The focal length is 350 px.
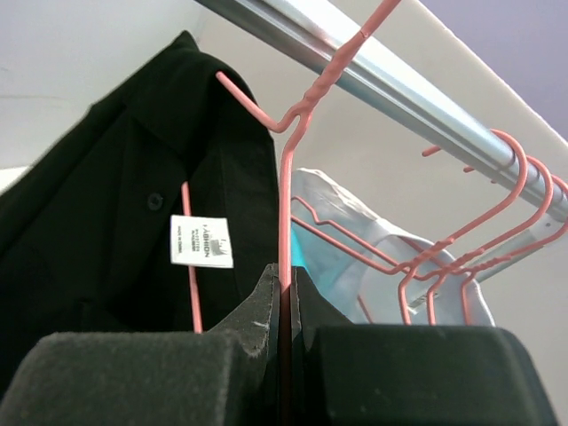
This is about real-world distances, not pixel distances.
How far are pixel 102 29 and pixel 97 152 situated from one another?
1.074ft

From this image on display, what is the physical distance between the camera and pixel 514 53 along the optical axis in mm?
471

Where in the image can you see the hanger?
[284, 177]

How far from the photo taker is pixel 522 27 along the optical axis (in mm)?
464

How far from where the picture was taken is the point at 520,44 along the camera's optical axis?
46.8 cm

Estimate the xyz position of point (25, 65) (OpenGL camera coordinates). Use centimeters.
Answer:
(-33.3, 19.0, -43.7)

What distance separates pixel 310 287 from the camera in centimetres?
10.9

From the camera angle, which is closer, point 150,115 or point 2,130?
point 150,115

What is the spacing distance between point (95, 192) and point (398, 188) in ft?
1.367

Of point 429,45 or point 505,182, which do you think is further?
point 429,45

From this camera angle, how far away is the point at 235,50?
0.650m

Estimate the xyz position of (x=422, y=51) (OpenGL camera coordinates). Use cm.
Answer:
(17.4, 21.1, -44.7)

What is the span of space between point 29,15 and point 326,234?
1.386 ft

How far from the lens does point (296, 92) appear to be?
0.597 meters

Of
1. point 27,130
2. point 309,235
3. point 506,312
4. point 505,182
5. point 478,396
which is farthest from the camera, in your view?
point 27,130

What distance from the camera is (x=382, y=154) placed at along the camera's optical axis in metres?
0.535

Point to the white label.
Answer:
(202,242)

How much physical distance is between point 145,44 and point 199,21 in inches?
4.06

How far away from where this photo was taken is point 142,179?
0.813 ft
